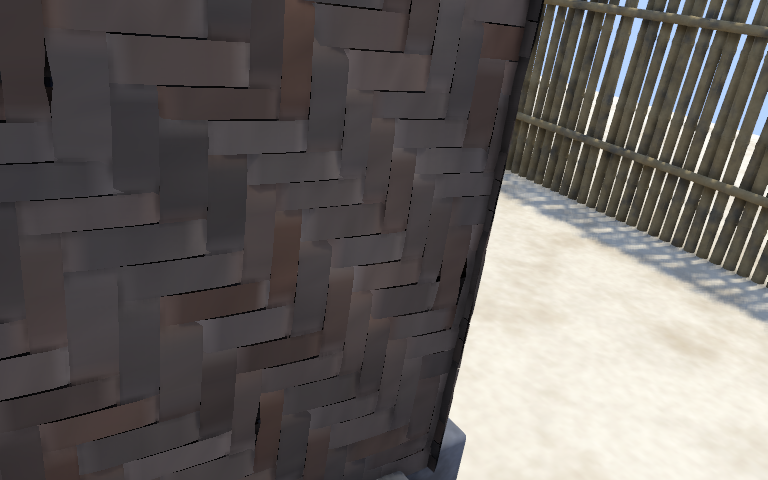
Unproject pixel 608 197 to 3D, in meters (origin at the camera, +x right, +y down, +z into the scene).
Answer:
(1.376, -0.260, 3.704)

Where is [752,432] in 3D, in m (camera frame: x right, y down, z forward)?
(1.163, 0.608, 1.907)

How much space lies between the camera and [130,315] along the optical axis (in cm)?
38.5

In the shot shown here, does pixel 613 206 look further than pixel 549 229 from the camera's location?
Yes

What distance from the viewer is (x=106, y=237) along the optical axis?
357mm

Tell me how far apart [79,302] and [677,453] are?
1.842 metres

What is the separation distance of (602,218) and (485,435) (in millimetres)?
2290

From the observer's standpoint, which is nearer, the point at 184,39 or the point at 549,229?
the point at 184,39

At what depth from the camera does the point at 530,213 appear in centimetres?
355.4

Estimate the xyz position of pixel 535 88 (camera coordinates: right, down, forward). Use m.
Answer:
(1.015, -1.015, 4.049)

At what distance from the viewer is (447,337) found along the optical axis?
0.571 metres

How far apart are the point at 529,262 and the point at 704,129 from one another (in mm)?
1221

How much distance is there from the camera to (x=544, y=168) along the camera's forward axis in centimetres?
408.1

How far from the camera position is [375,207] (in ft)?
1.505

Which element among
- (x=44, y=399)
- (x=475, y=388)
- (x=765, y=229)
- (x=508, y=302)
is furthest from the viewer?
(x=765, y=229)

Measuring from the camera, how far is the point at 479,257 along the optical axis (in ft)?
1.777

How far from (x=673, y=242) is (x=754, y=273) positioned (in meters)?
0.441

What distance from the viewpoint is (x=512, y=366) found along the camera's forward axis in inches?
81.24

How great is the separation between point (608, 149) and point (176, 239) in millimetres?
3561

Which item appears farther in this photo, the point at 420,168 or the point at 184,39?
the point at 420,168

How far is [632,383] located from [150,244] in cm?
202.5

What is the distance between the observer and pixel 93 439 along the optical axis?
15.98 inches

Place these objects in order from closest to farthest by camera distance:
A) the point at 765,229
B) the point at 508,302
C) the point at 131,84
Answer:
1. the point at 131,84
2. the point at 508,302
3. the point at 765,229
